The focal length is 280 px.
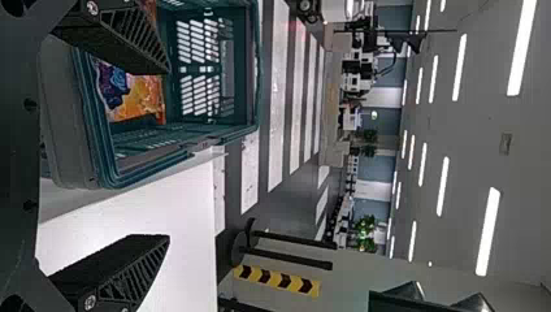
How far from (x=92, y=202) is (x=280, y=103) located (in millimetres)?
3242

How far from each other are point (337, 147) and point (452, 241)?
144.45 inches

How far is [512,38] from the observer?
3506mm

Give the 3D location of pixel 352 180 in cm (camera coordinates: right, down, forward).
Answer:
(375.3, 123.5, 1371.1)

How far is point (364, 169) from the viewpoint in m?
13.578

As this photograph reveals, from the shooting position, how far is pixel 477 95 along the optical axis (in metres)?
4.436

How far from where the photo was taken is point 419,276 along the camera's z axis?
261.7 centimetres

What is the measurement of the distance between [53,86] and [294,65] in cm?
396.4

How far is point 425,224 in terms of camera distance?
700.7 cm

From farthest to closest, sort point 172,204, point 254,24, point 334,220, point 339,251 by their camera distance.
point 334,220 > point 339,251 > point 172,204 > point 254,24

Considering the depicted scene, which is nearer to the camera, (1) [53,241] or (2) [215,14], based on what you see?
(1) [53,241]

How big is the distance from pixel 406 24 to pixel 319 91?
9.099 m

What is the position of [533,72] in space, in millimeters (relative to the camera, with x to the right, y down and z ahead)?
(2750, -882, 2982)

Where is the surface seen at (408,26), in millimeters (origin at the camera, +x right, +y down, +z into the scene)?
(5840, -5628, 12275)

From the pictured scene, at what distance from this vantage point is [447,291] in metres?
2.410

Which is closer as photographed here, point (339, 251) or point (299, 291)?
point (299, 291)

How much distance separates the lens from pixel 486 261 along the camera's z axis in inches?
139.79

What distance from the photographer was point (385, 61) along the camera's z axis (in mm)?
13146

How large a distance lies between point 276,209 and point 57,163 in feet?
11.984

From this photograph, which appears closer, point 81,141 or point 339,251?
point 81,141

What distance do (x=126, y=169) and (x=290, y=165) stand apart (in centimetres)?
403.3

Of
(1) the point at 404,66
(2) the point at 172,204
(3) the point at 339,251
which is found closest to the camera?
(2) the point at 172,204

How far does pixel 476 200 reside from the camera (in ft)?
13.459
